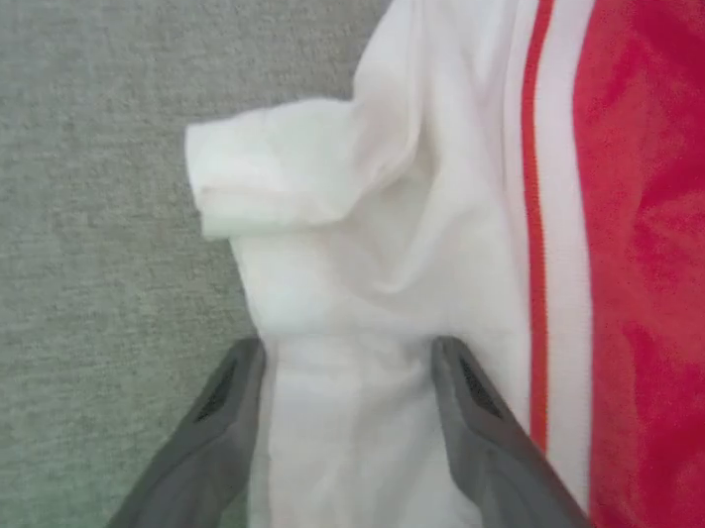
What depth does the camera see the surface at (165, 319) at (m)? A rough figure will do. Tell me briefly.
Somewhere near 0.09 meters.
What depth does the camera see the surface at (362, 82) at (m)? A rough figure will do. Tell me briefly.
Somewhere near 0.11 meters.
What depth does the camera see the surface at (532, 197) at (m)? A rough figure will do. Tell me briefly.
Somewhere near 0.11 meters.
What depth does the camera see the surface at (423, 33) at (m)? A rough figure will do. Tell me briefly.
Somewhere near 0.12 meters.
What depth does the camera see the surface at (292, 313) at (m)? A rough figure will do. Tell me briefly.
Somewhere near 0.10 meters.
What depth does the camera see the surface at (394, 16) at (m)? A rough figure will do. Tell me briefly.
Somewhere near 0.12 meters.
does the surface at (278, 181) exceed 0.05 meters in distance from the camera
Yes.
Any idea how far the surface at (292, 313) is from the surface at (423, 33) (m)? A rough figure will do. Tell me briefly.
About 0.07 meters.
